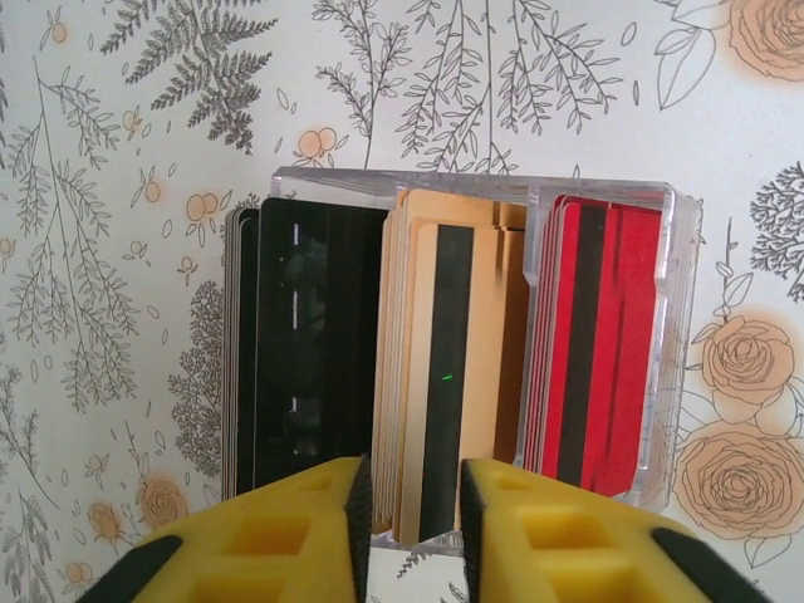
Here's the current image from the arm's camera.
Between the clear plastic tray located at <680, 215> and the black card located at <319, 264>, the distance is 113 mm.
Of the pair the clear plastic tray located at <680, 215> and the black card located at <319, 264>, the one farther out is the clear plastic tray.
